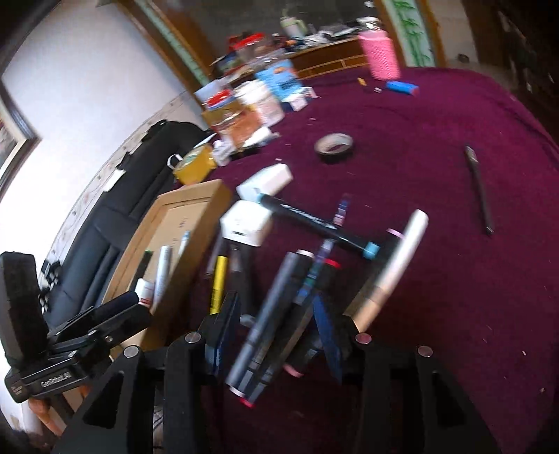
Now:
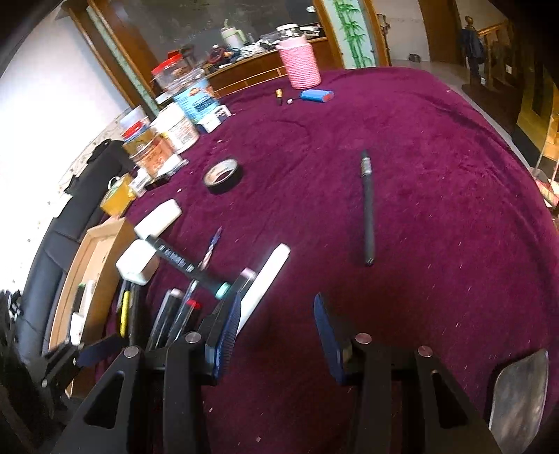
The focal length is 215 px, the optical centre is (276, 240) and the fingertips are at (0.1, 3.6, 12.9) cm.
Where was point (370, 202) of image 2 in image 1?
[482, 185]
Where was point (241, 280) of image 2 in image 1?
[393, 239]
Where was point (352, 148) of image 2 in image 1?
[452, 139]
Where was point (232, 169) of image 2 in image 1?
[346, 142]
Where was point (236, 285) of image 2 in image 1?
[389, 243]
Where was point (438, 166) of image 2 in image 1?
[521, 164]
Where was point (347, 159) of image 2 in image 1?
[450, 147]
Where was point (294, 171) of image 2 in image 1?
[406, 152]
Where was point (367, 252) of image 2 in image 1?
[488, 225]
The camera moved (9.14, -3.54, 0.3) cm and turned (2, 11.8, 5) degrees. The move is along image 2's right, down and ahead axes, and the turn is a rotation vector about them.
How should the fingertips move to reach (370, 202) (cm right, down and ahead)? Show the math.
Same point in image 1: (482, 185)
Lens distortion: too large to triangulate
Estimated depth ≈ 18.4 cm
Right of the camera ≈ 8.8 cm
Down from the camera ≈ -3.5 cm
From the fingertips = (right, down, depth) - fingertips = (8.8, -3.5, 18.4) - (0.1, 3.6, 12.9) = (8.7, -7.1, 5.5) cm
Between the fingers? no
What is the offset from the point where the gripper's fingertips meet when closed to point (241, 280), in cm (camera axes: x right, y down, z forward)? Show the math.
Same point in image 1: (393, 239)
Lens distortion: too large to triangulate
Estimated depth ≈ 18.1 cm
Right of the camera = (x - centre x) · depth / focal length = (241 - 276) · 18.1 / 215 = -2.9 cm
Down from the camera = (y - centre y) · depth / focal length = (280 - 240) · 18.1 / 215 = 3.4 cm
From the fingertips = (right, down, depth) - fingertips = (-2.9, 3.4, 18.1) - (0.1, 3.6, 12.9) = (-3.0, -0.2, 5.2) cm
Between the fingers? no
